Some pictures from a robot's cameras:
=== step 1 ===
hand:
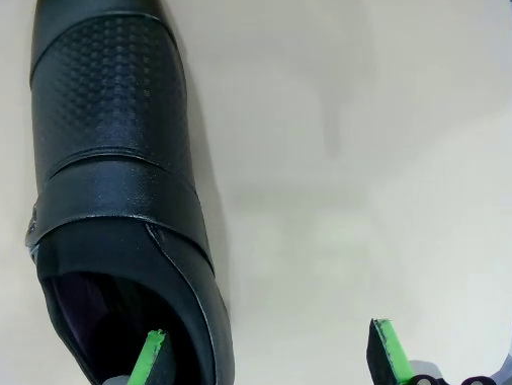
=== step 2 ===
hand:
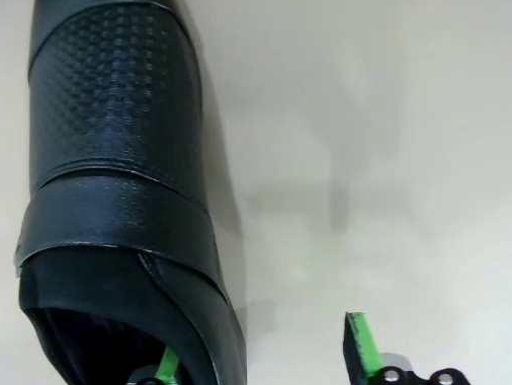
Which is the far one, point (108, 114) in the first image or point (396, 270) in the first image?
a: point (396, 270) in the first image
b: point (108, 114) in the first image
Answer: a
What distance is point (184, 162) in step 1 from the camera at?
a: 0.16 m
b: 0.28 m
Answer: a
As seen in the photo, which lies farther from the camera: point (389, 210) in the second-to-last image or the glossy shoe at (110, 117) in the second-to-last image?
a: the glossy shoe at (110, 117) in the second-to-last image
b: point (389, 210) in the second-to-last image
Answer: b
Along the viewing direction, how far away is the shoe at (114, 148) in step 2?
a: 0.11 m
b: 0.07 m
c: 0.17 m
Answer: a
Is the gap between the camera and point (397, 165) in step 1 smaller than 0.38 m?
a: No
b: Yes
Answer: b
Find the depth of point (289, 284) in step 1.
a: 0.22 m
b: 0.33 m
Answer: a
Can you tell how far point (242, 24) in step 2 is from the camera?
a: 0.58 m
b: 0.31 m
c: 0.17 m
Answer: c
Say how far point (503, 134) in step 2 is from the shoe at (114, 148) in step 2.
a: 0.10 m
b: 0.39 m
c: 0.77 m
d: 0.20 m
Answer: d
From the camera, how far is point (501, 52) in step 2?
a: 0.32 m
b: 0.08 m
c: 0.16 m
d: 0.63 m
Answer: c
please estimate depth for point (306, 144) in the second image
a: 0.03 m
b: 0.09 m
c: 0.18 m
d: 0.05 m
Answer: c
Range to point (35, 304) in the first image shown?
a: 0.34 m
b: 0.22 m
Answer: b
